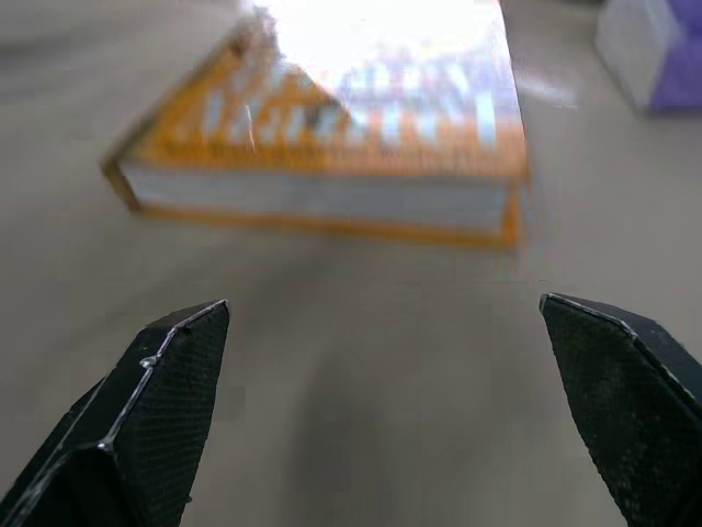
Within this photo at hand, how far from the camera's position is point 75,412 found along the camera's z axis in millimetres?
62

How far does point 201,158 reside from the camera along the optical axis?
168 millimetres

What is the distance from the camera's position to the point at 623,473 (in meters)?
0.071

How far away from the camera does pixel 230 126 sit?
0.181m

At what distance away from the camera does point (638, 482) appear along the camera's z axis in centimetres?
6.8

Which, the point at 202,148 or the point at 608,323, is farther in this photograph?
the point at 202,148

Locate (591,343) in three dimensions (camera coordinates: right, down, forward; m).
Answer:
(0.047, 0.015, 0.081)

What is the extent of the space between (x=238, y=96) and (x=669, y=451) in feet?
0.644

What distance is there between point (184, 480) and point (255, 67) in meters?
0.197

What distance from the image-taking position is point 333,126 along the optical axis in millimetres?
173

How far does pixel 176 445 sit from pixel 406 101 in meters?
0.158

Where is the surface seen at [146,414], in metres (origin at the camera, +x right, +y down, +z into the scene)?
(-0.029, 0.022, 0.062)

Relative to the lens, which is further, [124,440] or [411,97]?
[411,97]

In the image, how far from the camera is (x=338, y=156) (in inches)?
6.34

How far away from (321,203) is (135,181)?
83 millimetres

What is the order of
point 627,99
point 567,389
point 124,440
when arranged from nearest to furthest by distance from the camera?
point 124,440 → point 567,389 → point 627,99

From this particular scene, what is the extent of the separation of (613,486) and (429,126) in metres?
0.131

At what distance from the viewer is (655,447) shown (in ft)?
0.210

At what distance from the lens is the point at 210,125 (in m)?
0.183

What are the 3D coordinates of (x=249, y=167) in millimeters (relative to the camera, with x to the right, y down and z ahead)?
(-37, -37, 167)

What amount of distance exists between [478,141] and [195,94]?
5.18 inches

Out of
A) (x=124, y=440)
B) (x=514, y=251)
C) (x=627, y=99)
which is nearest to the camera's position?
(x=124, y=440)

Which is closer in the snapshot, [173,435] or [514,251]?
[173,435]
